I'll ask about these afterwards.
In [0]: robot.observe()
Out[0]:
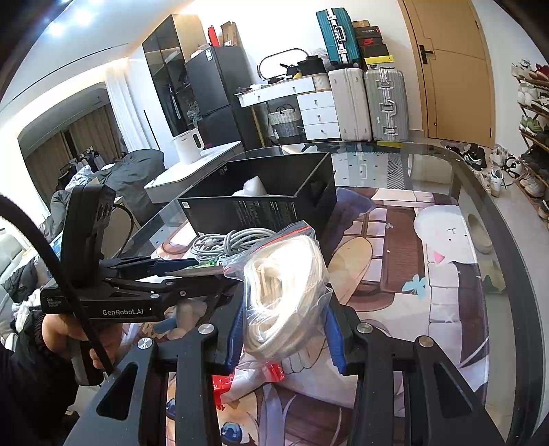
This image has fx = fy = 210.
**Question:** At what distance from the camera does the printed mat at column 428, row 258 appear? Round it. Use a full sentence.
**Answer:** From where the picture was taken, the printed mat at column 428, row 258 is about 18 centimeters away.

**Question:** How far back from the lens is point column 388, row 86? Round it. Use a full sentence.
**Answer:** Point column 388, row 86 appears at a camera distance of 122 centimeters.

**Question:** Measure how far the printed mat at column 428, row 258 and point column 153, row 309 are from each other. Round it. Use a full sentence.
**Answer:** distance from the printed mat at column 428, row 258 to point column 153, row 309 is roughly 25 centimeters

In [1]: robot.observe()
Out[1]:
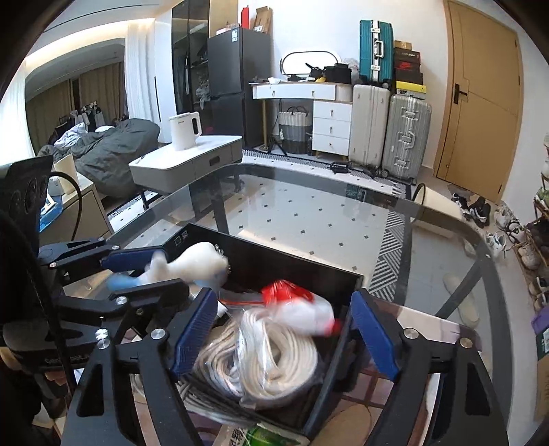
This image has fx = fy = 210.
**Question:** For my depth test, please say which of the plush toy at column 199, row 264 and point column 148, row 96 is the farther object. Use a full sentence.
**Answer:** Between the plush toy at column 199, row 264 and point column 148, row 96, the object deeper in the scene is point column 148, row 96.

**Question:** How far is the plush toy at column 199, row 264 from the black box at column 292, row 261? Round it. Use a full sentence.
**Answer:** The distance of the plush toy at column 199, row 264 from the black box at column 292, row 261 is about 7 centimeters.

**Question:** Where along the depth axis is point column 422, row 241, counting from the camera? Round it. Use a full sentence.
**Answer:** The z-distance from the camera to point column 422, row 241 is 31 centimeters.

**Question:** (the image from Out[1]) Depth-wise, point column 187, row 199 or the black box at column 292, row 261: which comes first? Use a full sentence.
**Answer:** In the depth comparison of point column 187, row 199 and the black box at column 292, row 261, the closer one is the black box at column 292, row 261.

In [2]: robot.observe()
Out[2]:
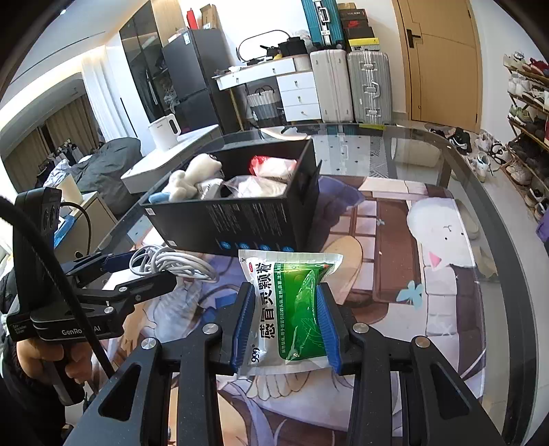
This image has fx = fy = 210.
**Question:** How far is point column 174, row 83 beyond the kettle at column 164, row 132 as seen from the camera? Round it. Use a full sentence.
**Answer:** The range offset of point column 174, row 83 beyond the kettle at column 164, row 132 is 63 centimeters.

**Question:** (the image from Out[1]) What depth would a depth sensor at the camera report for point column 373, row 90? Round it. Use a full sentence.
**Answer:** Point column 373, row 90 lies at roughly 123 centimeters from the camera.

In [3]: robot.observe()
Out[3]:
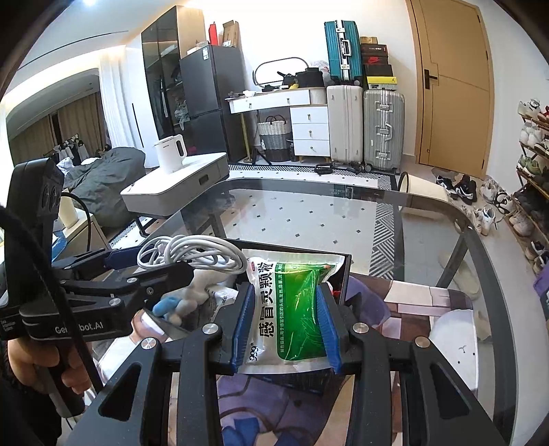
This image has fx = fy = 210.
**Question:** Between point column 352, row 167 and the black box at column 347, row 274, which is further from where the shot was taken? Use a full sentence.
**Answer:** Of the black box at column 347, row 274 and point column 352, row 167, the one farther from the camera is point column 352, row 167.

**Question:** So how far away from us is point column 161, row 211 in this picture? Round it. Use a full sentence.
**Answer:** In camera coordinates, point column 161, row 211 has a depth of 96 centimeters.

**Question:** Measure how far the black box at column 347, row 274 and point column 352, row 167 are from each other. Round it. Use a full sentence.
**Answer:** Between the black box at column 347, row 274 and point column 352, row 167, the distance is 179 centimeters.

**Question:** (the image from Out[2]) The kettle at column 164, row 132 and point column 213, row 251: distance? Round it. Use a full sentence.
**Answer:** Between the kettle at column 164, row 132 and point column 213, row 251, the distance is 128 centimeters.

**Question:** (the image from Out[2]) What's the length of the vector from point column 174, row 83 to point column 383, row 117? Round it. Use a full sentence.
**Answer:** Point column 383, row 117 lies at a distance from point column 174, row 83 of about 227 centimeters.

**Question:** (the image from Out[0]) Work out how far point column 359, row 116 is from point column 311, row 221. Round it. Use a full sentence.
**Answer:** The estimated distance from point column 311, row 221 to point column 359, row 116 is 181 centimeters.

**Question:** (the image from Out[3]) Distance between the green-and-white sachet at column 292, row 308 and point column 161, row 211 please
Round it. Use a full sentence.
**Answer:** The Euclidean distance from the green-and-white sachet at column 292, row 308 to point column 161, row 211 measures 108 centimeters.

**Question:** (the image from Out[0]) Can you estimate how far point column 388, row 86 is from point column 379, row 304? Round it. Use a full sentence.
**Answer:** Taking depth into account, point column 379, row 304 and point column 388, row 86 are 183 centimeters apart.

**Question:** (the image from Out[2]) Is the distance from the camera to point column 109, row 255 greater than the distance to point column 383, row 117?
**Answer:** No.

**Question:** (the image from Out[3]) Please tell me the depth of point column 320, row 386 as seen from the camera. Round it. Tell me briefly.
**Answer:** Point column 320, row 386 is at a depth of 13 centimeters.

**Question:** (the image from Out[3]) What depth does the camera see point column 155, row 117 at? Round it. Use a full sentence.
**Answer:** The image puts point column 155, row 117 at a depth of 217 centimeters.

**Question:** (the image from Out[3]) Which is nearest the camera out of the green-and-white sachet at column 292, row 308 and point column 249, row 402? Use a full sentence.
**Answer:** Comparing the green-and-white sachet at column 292, row 308 with point column 249, row 402, the nearer to the camera is the green-and-white sachet at column 292, row 308.

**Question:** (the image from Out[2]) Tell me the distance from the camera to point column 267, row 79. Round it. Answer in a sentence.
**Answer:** The distance from the camera to point column 267, row 79 comes out to 173 centimeters.

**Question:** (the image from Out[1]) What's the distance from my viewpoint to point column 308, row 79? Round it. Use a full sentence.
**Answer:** Point column 308, row 79 lies at roughly 147 centimeters from the camera.

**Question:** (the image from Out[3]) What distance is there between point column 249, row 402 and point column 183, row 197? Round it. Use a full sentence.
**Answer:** A string stretched from point column 249, row 402 to point column 183, row 197 would measure 107 centimeters.

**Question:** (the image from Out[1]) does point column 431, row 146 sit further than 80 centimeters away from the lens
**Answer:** Yes.

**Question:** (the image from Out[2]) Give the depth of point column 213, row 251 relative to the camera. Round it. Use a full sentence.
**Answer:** From where the picture was taken, point column 213, row 251 is about 22 centimeters away.

